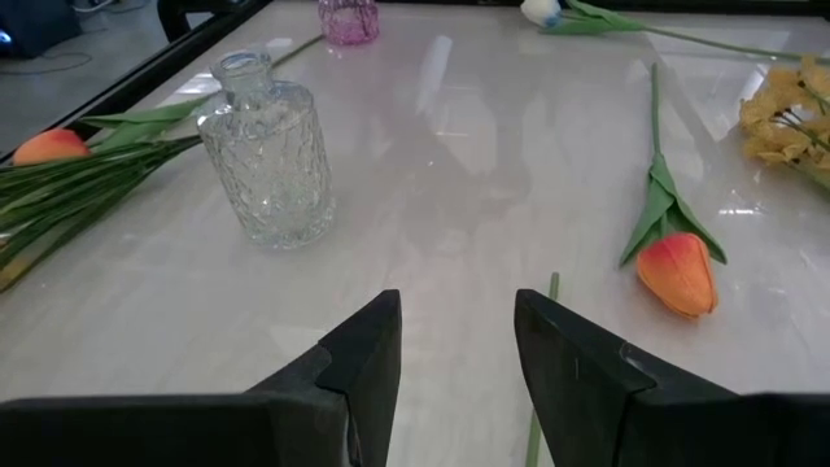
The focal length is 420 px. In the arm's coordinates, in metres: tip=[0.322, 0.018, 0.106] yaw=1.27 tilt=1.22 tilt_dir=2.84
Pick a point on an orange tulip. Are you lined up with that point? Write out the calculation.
Orange tulip: pixel (676, 271)
Where the gripper would land, going straight down: below the picture
Error right in the picture ≈ 0.120 m
Error up in the picture ≈ 0.078 m
Picture right, in the arm's axes = (cos(yaw), sin(yaw)) = (cos(1.27), sin(1.27)) = (0.296, 0.955)
Picture up, in the arm's axes = (-sin(yaw), cos(yaw)) = (-0.955, 0.296)
Move = error right × picture right + error up × picture up = 0.120 × (0.296, 0.955) + 0.078 × (-0.955, 0.296) = (-0.039, 0.138) m
Goal = tip + move = (0.322, 0.018) + (-0.039, 0.138) = (0.283, 0.156) m
Length of the move = √((-0.039)² + 0.138²) = 0.143 m
Lined up (within 0.02 m)? 0.143 ≥ 0.02, so no
